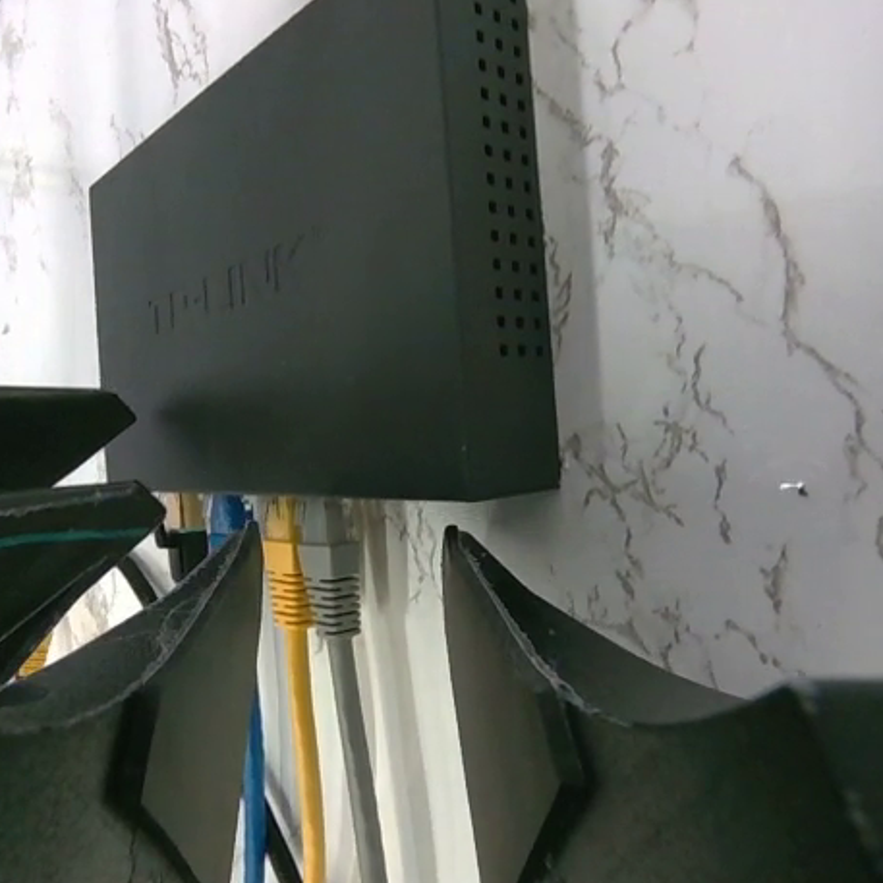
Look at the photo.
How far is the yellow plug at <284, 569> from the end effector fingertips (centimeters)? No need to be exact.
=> 4 centimeters
